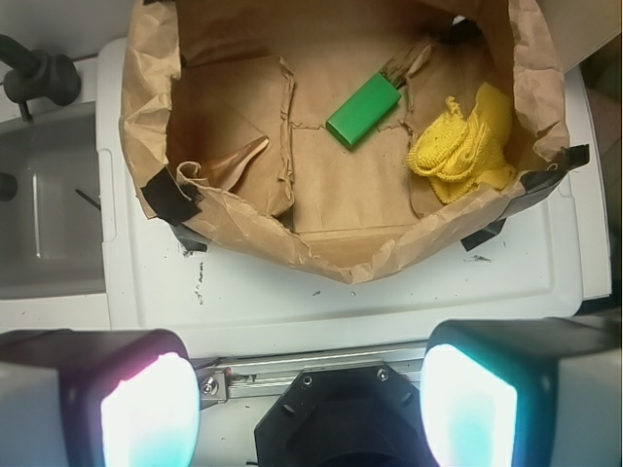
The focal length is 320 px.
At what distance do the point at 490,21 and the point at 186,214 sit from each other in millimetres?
232

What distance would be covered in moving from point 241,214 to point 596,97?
19.26 inches

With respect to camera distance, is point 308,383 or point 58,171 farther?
point 58,171

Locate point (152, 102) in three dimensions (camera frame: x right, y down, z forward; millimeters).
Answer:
(-75, -71, 164)

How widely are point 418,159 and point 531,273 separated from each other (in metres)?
0.145

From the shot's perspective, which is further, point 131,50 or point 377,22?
point 377,22

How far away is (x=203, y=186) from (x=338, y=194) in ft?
0.488

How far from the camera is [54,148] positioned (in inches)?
13.71

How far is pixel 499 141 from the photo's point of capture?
0.230 m

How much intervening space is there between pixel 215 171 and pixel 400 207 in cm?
15.4

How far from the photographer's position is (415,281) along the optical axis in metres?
0.267

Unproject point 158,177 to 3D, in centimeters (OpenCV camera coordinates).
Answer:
(-6.7, -3.0, 15.5)

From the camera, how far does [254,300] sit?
0.892ft

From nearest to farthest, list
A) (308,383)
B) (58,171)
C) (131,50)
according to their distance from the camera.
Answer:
(131,50) → (308,383) → (58,171)

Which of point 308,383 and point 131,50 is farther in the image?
point 308,383

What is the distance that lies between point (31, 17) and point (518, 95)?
380mm

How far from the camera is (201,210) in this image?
159 mm

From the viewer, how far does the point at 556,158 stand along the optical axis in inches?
5.73

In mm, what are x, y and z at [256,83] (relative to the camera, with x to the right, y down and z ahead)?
(-34, -134, 274)

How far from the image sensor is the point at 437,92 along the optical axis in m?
0.264

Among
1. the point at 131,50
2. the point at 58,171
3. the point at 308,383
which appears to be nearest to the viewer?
the point at 131,50

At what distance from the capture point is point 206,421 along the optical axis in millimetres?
293

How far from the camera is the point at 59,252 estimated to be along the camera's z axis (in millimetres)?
362
